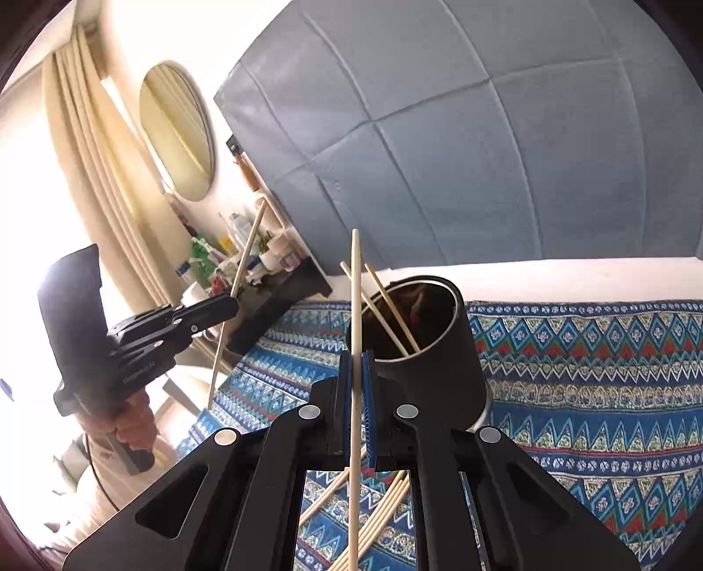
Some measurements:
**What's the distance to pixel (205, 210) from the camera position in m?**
Approx. 0.933 m

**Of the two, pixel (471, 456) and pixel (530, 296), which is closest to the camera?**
Pixel (471, 456)

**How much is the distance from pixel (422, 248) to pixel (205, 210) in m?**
Approx. 0.863 m

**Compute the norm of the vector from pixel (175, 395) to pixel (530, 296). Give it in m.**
Approx. 1.542 m

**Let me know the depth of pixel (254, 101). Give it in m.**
Approx. 0.473 m

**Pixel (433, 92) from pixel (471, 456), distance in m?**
Approx. 0.424 m

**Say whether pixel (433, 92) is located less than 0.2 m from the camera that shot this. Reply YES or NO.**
NO

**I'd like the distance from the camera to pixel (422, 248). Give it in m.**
Approx. 0.534 m

